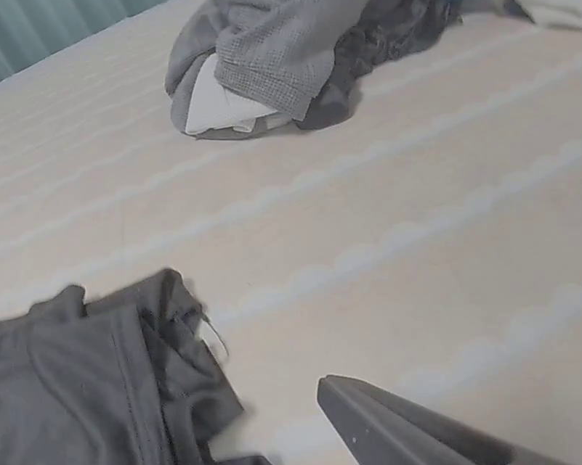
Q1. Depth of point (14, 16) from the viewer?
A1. 1070mm

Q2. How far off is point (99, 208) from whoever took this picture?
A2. 302mm

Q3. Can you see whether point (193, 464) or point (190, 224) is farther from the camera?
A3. Point (190, 224)

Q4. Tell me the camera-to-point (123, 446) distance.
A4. 141mm

